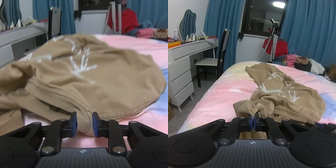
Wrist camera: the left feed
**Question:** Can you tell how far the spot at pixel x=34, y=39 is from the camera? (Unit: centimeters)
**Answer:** 186.9 centimeters

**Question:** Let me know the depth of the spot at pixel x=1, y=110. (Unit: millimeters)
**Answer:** 156 millimeters

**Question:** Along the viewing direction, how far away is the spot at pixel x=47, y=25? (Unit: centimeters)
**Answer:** 156.8 centimeters

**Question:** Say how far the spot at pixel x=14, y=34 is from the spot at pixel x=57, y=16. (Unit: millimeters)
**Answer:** 565 millimeters

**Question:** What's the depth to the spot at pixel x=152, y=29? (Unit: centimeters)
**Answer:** 122.3 centimeters

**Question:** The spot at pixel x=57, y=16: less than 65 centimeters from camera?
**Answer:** no

